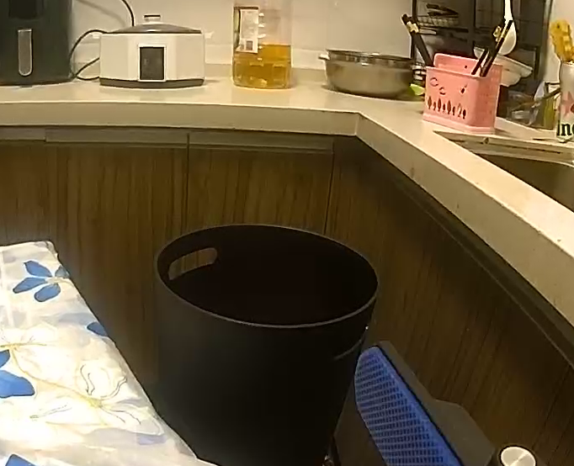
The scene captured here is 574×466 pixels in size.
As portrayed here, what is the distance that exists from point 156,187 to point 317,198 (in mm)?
335

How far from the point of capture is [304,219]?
110.8 cm

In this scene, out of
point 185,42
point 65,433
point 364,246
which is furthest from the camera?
point 185,42

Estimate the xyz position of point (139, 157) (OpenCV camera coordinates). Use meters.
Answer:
(-0.294, -0.152, 1.006)

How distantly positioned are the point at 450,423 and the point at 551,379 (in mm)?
410

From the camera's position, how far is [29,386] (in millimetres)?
398

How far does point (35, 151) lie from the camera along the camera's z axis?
964 mm

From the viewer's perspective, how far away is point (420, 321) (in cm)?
75.4

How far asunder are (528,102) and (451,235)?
2.401 feet

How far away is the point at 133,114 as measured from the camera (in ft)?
3.15

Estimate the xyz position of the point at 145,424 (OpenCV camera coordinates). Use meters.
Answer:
(-0.110, 0.159, 0.396)

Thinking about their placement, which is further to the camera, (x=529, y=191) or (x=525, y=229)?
(x=529, y=191)

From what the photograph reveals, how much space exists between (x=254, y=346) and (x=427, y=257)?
40.4 centimetres

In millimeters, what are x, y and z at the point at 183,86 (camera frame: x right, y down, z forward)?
(-246, -360, 1220)

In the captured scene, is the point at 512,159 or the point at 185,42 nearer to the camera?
the point at 512,159

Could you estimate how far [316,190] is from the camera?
1087mm

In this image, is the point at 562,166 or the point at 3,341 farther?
the point at 562,166

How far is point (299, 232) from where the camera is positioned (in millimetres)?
617

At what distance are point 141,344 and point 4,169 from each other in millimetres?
515

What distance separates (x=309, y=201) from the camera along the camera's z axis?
1.09 metres

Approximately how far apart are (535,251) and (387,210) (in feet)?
1.61

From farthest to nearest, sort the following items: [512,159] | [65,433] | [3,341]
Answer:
[512,159]
[3,341]
[65,433]

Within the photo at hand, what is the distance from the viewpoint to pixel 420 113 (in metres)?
1.16
